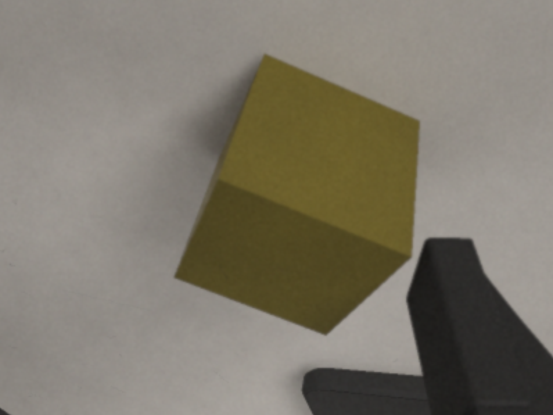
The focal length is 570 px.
- What's the distance to the cube at pixel 306,200 from the camera position? Use a full sentence.
- From where the picture was taken, the cube at pixel 306,200 is about 89 millimeters away.
- What's the distance to the surface at 11,3 from the camera position? Use a full sentence.
- From where the picture was taken, the surface at 11,3 is about 108 millimeters away.
- What's the distance to the surface at 329,20 from the camera position? Use a full sentence.
- From where the picture was taken, the surface at 329,20 is about 98 millimeters away.
- What's the distance to the surface at 434,111 from the camera position? Use a full sentence.
- From where the picture was taken, the surface at 434,111 is about 108 millimeters away.
- What's the distance to the surface at 124,256 from the camera position? Use a full sentence.
- From where the picture was taken, the surface at 124,256 is about 172 millimeters away.
- What's the distance to the surface at 172,21 from the camera position? Use a full sentence.
- From where the picture was taken, the surface at 172,21 is about 104 millimeters away.
- Tell me the distance between the camera and the surface at 398,325. Use a full sentence.
- From the look of it, the surface at 398,325 is 169 millimeters from the camera.
- Can you tell how far the surface at 275,403 is from the camera? Use a full sentence.
- The scene depth at the surface at 275,403 is 236 millimeters.
